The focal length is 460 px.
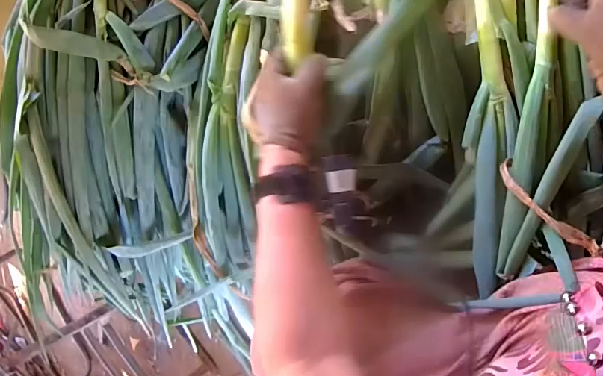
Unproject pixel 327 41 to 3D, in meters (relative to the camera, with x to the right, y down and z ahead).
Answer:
(0.034, -0.212, 0.648)

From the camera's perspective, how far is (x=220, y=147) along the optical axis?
0.635 meters

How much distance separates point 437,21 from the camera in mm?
547

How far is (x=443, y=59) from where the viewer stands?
0.560 metres

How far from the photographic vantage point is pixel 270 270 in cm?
41.5

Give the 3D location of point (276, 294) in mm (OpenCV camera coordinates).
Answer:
(-26, 95, 407)

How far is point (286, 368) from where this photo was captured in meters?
0.375

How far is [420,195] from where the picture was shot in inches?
28.72

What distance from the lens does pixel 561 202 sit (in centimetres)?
55.6

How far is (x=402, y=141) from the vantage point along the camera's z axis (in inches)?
24.79

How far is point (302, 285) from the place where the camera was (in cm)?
40.6

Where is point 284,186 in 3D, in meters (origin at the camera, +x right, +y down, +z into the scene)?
(-0.015, -0.001, 0.422)
